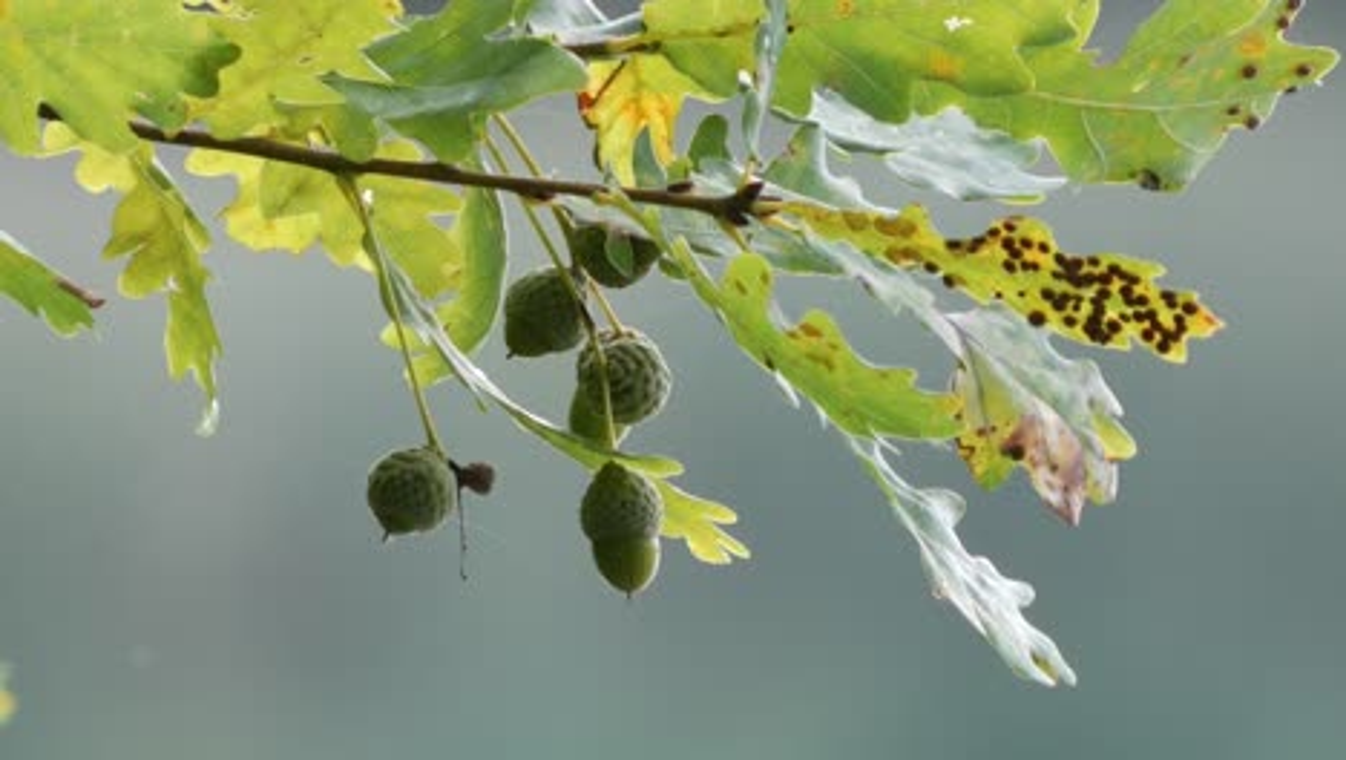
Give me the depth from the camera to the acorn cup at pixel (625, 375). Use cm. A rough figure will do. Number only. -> 79
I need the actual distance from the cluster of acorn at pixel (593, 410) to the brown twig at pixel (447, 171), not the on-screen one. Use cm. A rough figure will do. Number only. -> 11
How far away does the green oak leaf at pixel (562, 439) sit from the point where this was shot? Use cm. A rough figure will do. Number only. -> 78
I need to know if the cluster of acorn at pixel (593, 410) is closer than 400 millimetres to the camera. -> Nope.
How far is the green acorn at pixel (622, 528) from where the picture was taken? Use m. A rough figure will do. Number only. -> 0.79
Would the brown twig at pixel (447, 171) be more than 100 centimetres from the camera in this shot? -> Nope.
